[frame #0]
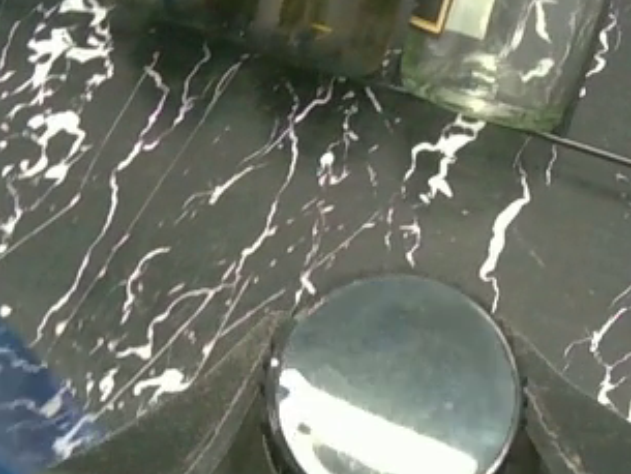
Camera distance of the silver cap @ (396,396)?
The silver cap @ (396,396) sits about 4.2 in away.
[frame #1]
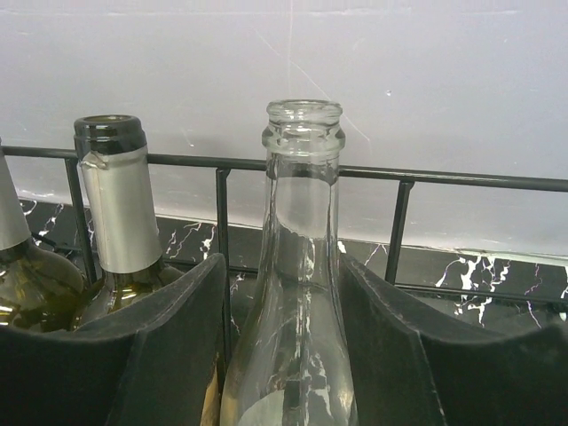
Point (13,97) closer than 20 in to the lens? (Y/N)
Y
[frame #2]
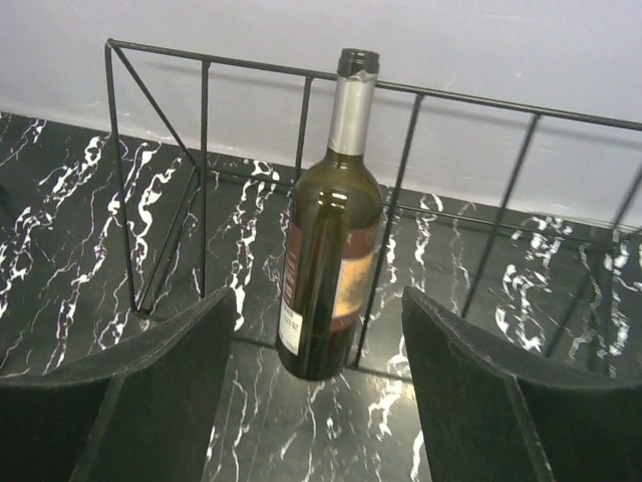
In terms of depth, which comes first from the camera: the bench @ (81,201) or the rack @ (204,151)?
It's the rack.
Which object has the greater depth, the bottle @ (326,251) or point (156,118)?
The farther one is point (156,118).
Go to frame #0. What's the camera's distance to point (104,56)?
Point (104,56) sits about 17.4 in away.
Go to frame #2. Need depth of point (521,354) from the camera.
Somewhere near 3.4 in.
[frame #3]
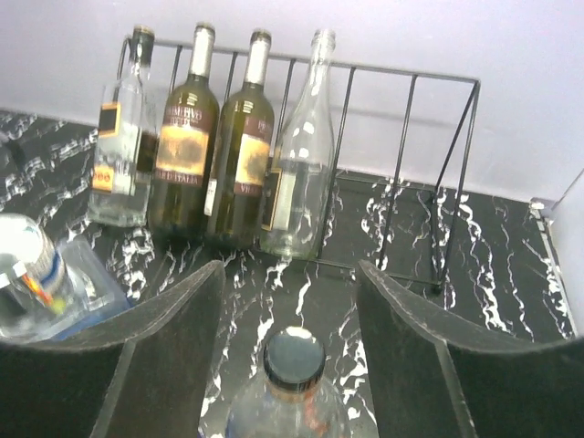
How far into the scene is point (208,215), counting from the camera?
Maybe 19.1 in.
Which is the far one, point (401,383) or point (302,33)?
It would be point (302,33).
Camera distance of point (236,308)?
Approximately 18.0 in.
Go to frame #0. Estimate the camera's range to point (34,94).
Approximately 17.0 in.
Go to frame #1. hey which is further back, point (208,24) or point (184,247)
It would be point (184,247).
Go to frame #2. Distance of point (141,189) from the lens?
20.0 in or so.
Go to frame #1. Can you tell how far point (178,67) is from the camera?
It's about 7.9 in away.
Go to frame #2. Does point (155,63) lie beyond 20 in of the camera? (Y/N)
N
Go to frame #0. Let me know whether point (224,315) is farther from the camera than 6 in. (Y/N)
Y
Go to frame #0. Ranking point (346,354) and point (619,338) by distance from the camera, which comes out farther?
point (619,338)
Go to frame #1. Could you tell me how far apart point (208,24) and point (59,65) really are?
It comes to 4.4 in.
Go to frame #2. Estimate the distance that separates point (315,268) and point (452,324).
That's roughly 8.5 in.
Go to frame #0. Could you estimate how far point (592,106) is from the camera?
Around 16.4 in.
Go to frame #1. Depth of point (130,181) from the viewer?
Its depth is about 6.0 in.
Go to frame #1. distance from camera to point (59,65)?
That's 8.5 in.
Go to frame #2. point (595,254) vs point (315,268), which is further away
Point (595,254) is farther.
